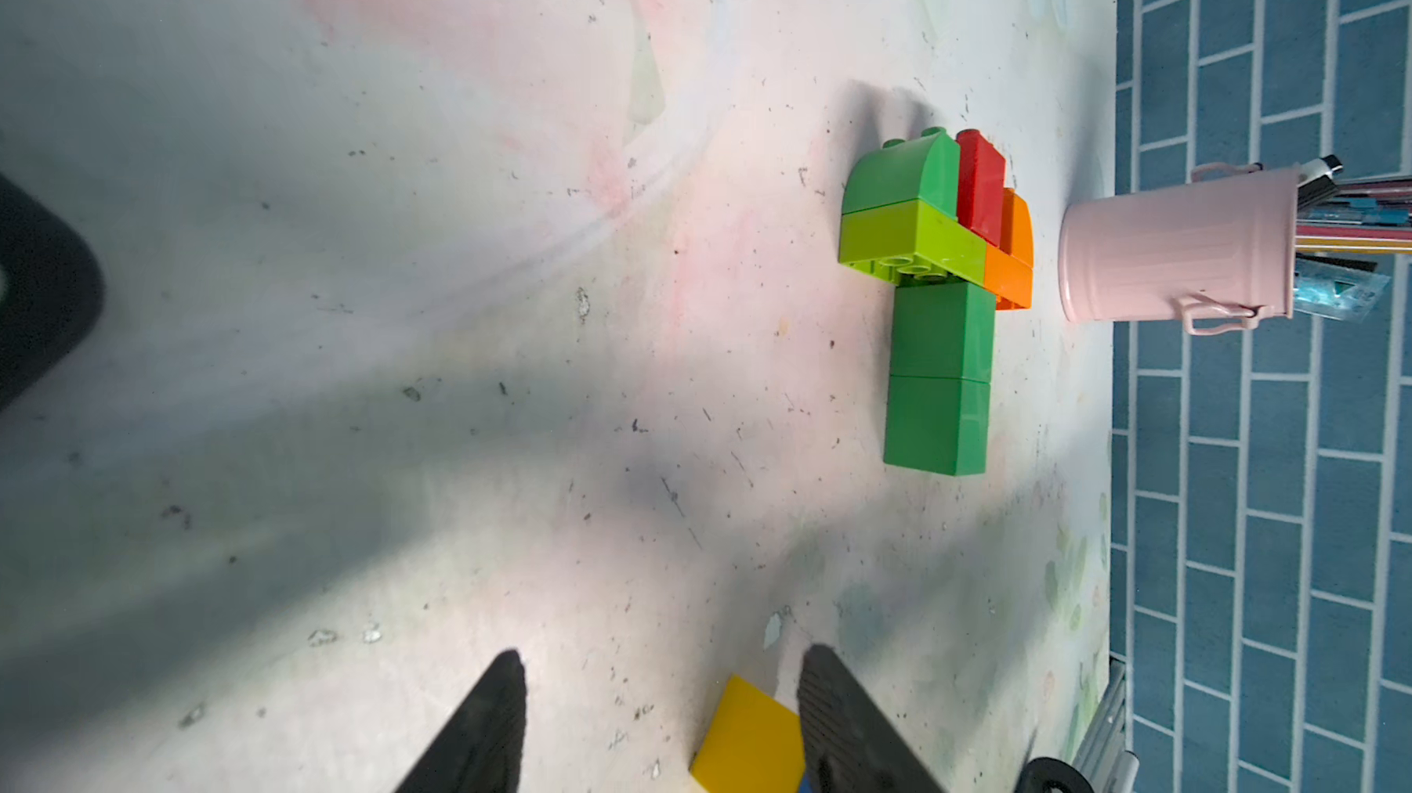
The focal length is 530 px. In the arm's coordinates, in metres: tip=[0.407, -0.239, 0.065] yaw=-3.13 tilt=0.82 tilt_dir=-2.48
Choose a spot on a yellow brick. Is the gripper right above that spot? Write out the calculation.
Yellow brick: pixel (747, 740)
Spot straight below the gripper: (532, 567)
Offset right in the picture ≈ 0.065 m
Offset up in the picture ≈ -0.064 m
Picture right, in the arm's axes = (cos(yaw), sin(yaw)) = (cos(-3.13), sin(-3.13)) = (-1.000, -0.012)
Picture up, in the arm's axes = (-sin(yaw), cos(yaw)) = (0.012, -1.000)
Move = offset right × picture right + offset up × picture up = 0.065 × (-1.000, -0.012) + (-0.064) × (0.012, -1.000) = (-0.066, 0.063) m
New position = tip + move = (0.407, -0.239) + (-0.066, 0.063) = (0.341, -0.176) m
Length of the move = √((-0.066)² + 0.063²) = 0.091 m
Lined up (within 0.02 m)? 0.091 ≥ 0.02, so no
